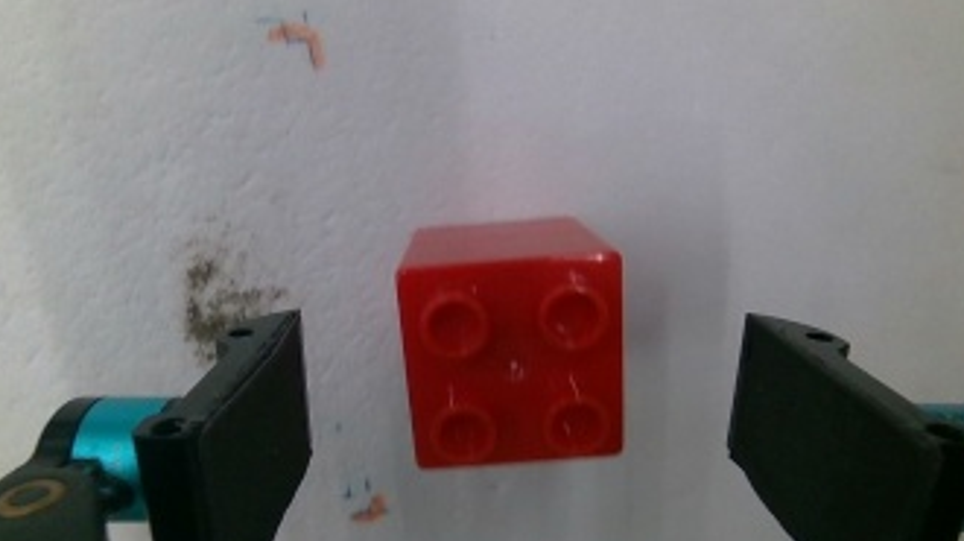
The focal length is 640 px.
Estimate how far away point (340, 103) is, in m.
0.119
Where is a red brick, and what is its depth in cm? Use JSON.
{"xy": [512, 340], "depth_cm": 8.9}
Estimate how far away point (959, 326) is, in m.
0.129
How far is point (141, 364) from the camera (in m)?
0.134
